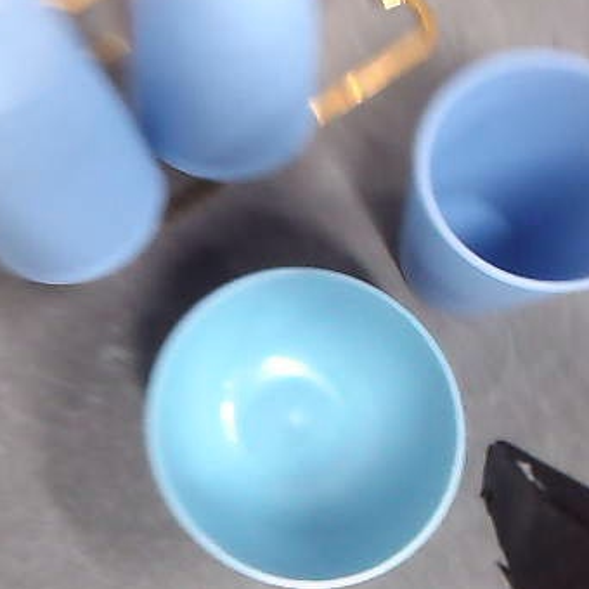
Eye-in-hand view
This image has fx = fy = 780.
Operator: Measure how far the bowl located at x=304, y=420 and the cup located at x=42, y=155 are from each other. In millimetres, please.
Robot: About 165 mm apart.
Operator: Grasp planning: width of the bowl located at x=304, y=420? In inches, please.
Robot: Something like 4.7 in.
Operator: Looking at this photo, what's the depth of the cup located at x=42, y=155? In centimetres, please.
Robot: 26.6 cm or so.
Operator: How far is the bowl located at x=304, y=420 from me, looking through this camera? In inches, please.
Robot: 13.6 in from the camera.
